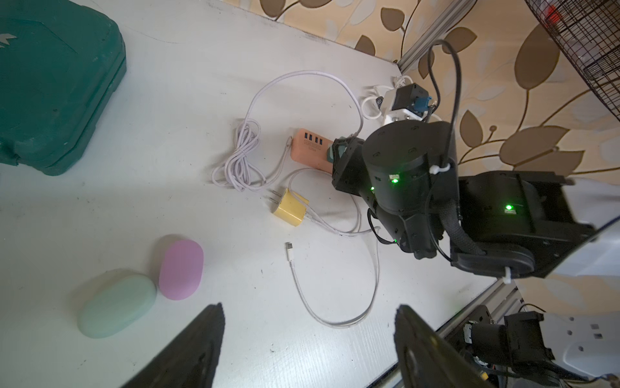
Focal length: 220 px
<question>Give the 3D coordinates of the yellow charger relative to the camera origin, in inches, with the axis convention x right, y down, z forward.</question>
<answer>-1.1, 0.8, 12.7</answer>
<question>Tell me the coordinates of the loose connector in the camera's frame of reference, where the axes are x right, y down, z forward, in inches.</question>
<answer>-1.2, 3.0, 12.7</answer>
